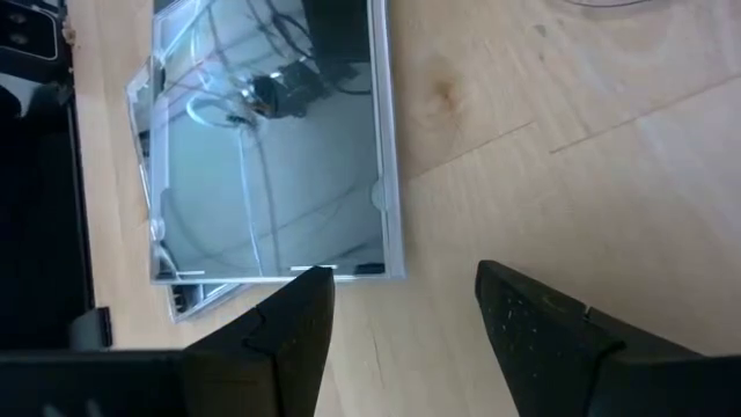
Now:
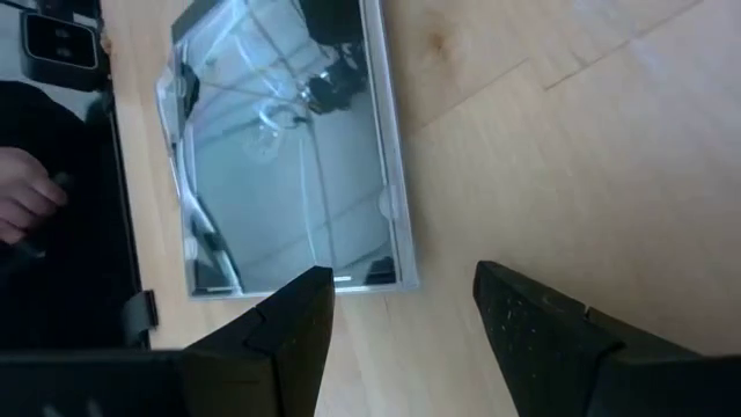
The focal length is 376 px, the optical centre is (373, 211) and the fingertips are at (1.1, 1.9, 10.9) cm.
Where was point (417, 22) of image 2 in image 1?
[424, 67]
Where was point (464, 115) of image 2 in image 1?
[468, 163]
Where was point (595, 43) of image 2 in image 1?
[603, 115]
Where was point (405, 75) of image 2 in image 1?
[407, 117]
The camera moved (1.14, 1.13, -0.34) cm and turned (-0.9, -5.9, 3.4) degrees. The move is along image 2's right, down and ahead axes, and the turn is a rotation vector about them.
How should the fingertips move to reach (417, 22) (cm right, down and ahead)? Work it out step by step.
Same point in image 1: (424, 67)
Lens distortion: small
Without the rotation = (424, 67) rotated by (0.9, 5.9, -3.4) degrees = (455, 53)
Parallax in x = 455 - 417 = 38 px
Pixels from centre = 455 - 373 = 82 px
Depth = (focal length * move right - pixels from centre * move ahead) / parallax = (376 * 1.14 - 82 * (-0.34)) / 38 = (428.64 - (-27.88)) / 38 = 456.52 / 38 = 12.0 cm
Right of the camera = (x - centre x) * depth / focal length = (417 - 373) * 12.0 / 376 = 1.4 cm
Down from the camera = (y - centre y) * depth / focal length = (22 - 211) * 12.0 / 376 = -6.0 cm
From the fingertips = (right, down, depth) - fingertips = (1.4, -6.0, 12.0) - (1.1, 1.9, 10.9) = (0.3, -7.9, 1.1) cm
Between the fingers? no
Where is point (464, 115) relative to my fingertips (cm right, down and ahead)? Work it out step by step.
Same point in image 1: (468, 163)
Lens distortion: small
Without the rotation = (468, 163) rotated by (0.9, 5.9, -3.4) degrees = (507, 148)
Parallax in x = 507 - 464 = 43 px
Pixels from centre = 507 - 373 = 134 px
Depth = (focal length * move right - pixels from centre * move ahead) / parallax = (376 * 1.14 - 134 * (-0.34)) / 43 = (428.64 - (-45.56)) / 43 = 474.2 / 43 = 11.0 cm
Right of the camera = (x - centre x) * depth / focal length = (464 - 373) * 11.0 / 376 = 2.7 cm
Down from the camera = (y - centre y) * depth / focal length = (115 - 211) * 11.0 / 376 = -2.8 cm
From the fingertips = (right, down, depth) - fingertips = (2.7, -2.8, 11.0) - (1.1, 1.9, 10.9) = (1.6, -4.7, 0.1) cm
Between the fingers? no
